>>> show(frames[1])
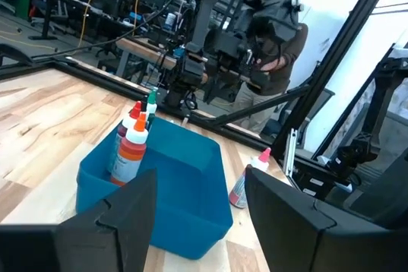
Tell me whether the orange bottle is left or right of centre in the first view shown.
left
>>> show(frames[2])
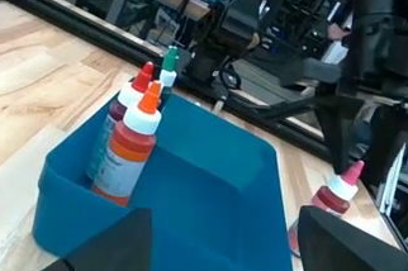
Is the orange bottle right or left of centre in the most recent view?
left
